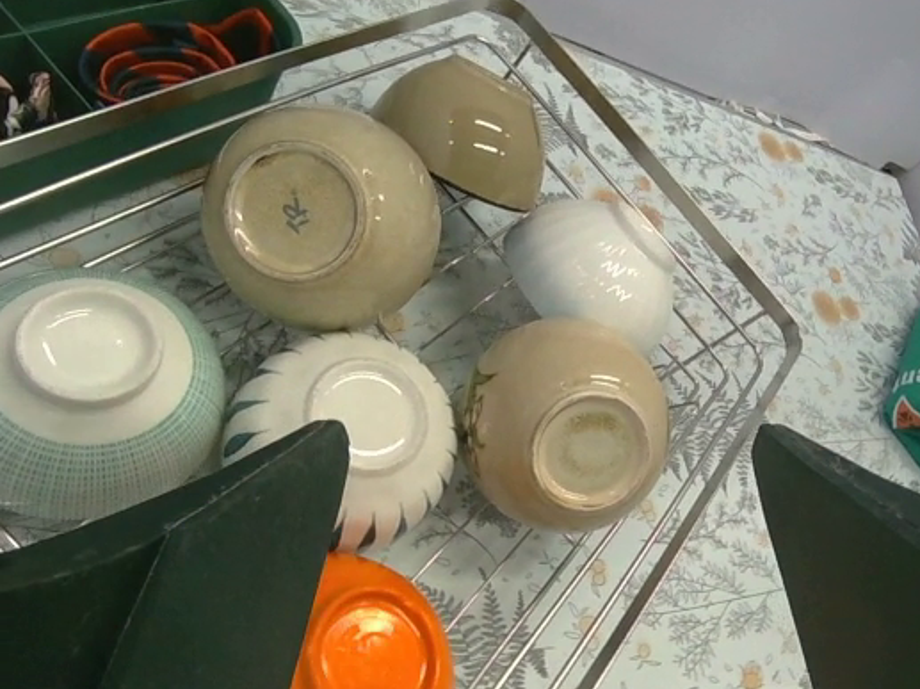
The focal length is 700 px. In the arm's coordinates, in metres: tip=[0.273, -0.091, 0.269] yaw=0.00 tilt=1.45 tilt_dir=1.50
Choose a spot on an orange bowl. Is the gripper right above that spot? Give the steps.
Orange bowl: at (374, 680)
Where the gripper would land: (276, 624)
Offset right in the image ≈ 0.022 m
Offset up in the image ≈ -0.032 m
Image right, in the arm's axes = (cos(yaw), sin(yaw)) = (cos(0.00), sin(0.00)) = (1.000, 0.000)
Image up, in the arm's axes = (-sin(yaw), cos(yaw)) = (0.000, 1.000)
Move = offset right × image right + offset up × image up = 0.022 × (1.000, 0.000) + (-0.032) × (0.000, 1.000) = (0.022, -0.032) m
Goal = tip + move = (0.273, -0.091) + (0.022, -0.032) = (0.295, -0.123) m
Length of the move = √(0.022² + (-0.032)²) = 0.039 m
Lined up (within 0.02 m)? 0.039 ≥ 0.02, so no
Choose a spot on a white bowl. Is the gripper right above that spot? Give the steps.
White bowl: at (353, 378)
Where the gripper would land: (276, 624)
Offset right in the image ≈ -0.003 m
Offset up in the image ≈ 0.094 m
Image right, in the arm's axes = (cos(yaw), sin(yaw)) = (cos(0.00), sin(0.00)) = (1.000, 0.000)
Image up, in the arm's axes = (-sin(yaw), cos(yaw)) = (0.000, 1.000)
Move = offset right × image right + offset up × image up = -0.003 × (1.000, 0.000) + 0.094 × (0.000, 1.000) = (-0.003, 0.094) m
Goal = tip + move = (0.273, -0.091) + (-0.003, 0.094) = (0.270, 0.003) m
Length of the move = √((-0.003)² + 0.094²) = 0.094 m
Lined up (within 0.02 m)? 0.094 ≥ 0.02, so no
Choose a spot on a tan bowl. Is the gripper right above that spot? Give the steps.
Tan bowl: at (468, 120)
Where the gripper would land: (276, 624)
Offset right in the image ≈ 0.023 m
Offset up in the image ≈ 0.244 m
Image right, in the arm's axes = (cos(yaw), sin(yaw)) = (cos(0.00), sin(0.00)) = (1.000, 0.000)
Image up, in the arm's axes = (-sin(yaw), cos(yaw)) = (0.000, 1.000)
Move = offset right × image right + offset up × image up = 0.023 × (1.000, 0.000) + 0.244 × (0.000, 1.000) = (0.023, 0.244) m
Goal = tip + move = (0.273, -0.091) + (0.023, 0.244) = (0.296, 0.153) m
Length of the move = √(0.023² + 0.244²) = 0.245 m
Lined up (within 0.02 m)? 0.245 ≥ 0.02, so no
